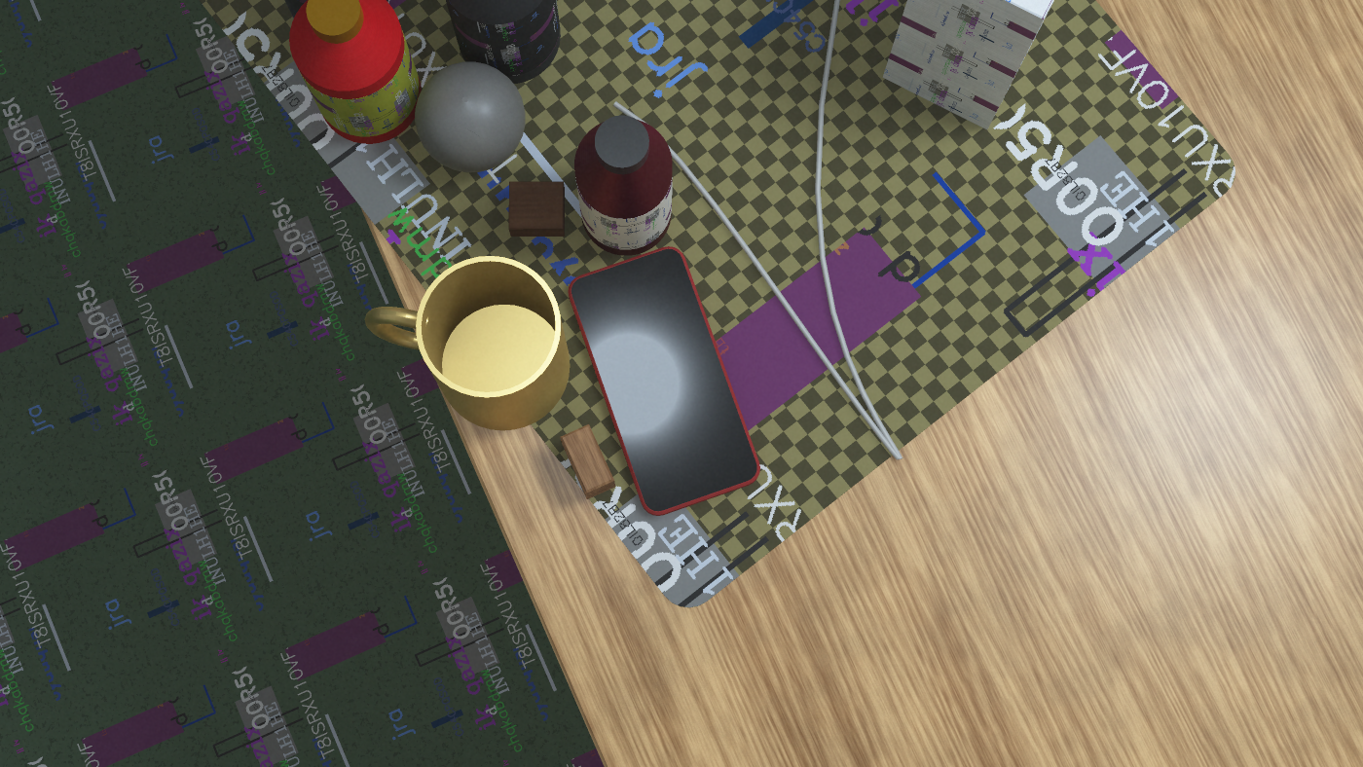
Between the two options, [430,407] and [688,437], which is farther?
[430,407]

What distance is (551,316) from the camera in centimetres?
119.7

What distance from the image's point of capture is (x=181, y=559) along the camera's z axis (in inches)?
73.79

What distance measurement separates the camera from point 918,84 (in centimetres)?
125.4

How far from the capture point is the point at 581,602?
47.78 inches

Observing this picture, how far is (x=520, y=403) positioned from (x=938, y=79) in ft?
1.062

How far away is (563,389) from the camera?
1.229 m

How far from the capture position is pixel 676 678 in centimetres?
120.6

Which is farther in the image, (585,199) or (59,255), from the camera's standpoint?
(59,255)

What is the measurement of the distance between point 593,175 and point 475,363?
0.159m

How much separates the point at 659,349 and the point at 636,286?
1.65 inches

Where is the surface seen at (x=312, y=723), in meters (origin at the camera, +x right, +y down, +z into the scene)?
(-0.336, 0.309, 1.848)

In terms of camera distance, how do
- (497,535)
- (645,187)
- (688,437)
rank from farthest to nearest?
(497,535) → (688,437) → (645,187)

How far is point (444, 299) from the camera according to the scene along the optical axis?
3.831ft

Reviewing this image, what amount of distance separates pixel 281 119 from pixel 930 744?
1033mm

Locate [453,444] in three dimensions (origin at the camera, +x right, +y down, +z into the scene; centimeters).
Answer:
(-21.3, 5.7, 189.7)

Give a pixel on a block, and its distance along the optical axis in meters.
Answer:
(536,208), 1.237 meters

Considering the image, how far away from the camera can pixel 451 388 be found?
112.5 cm
